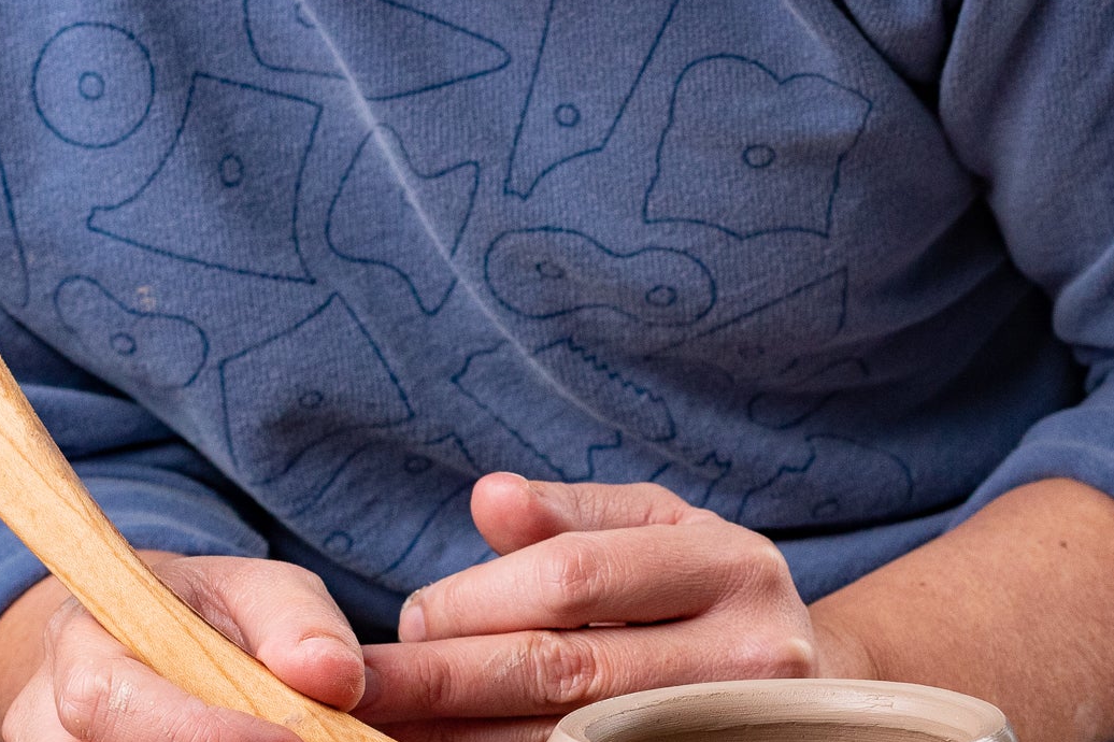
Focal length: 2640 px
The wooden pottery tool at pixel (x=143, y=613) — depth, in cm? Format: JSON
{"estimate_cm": 58.0}
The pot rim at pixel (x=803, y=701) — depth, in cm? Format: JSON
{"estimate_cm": 56.0}
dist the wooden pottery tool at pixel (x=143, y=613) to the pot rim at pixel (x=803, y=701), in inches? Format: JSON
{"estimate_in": 5.7}
